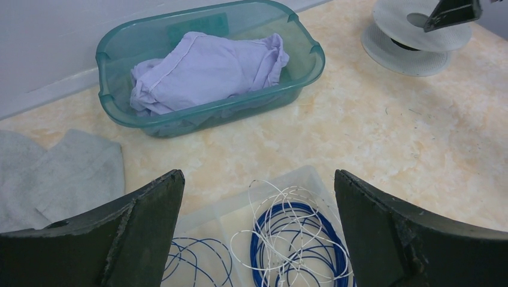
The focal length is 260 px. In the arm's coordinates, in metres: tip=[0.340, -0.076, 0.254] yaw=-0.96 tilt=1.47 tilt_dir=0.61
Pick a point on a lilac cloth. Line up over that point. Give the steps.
Lilac cloth: at (215, 68)
Spot straight below the gripper: (263, 256)
Error right in the image: about -0.071 m
Error up in the image: about 0.262 m
Image right, in the arm's axes = (cos(yaw), sin(yaw)) = (cos(-0.96), sin(-0.96)) = (0.574, -0.819)
Image up, in the arm's axes = (-sin(yaw), cos(yaw)) = (0.819, 0.574)
Move = error right * image right + error up * image up = -0.071 * (0.574, -0.819) + 0.262 * (0.819, 0.574) = (0.174, 0.209) m
Target = tip + move = (0.340, -0.076) + (0.174, 0.209) = (0.514, 0.133) m
Length of the move = sqrt(0.174^2 + 0.209^2) = 0.272 m
Lined up already (within 0.02 m)? 0.272 >= 0.02, so no
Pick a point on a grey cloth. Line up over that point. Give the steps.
Grey cloth: at (59, 182)
Spot straight below the gripper: (263, 256)
Error right in the image: about -0.300 m
Error up in the image: about 0.096 m
Image right, in the arm's axes = (cos(yaw), sin(yaw)) = (cos(-0.96), sin(-0.96)) = (0.574, -0.819)
Image up, in the arm's axes = (-sin(yaw), cos(yaw)) = (0.819, 0.574)
Move = error right * image right + error up * image up = -0.300 * (0.574, -0.819) + 0.096 * (0.819, 0.574) = (-0.094, 0.301) m
Target = tip + move = (0.340, -0.076) + (-0.094, 0.301) = (0.246, 0.225) m
Length of the move = sqrt((-0.094)^2 + 0.301^2) = 0.315 m
Lined up already (within 0.02 m)? 0.315 >= 0.02, so no
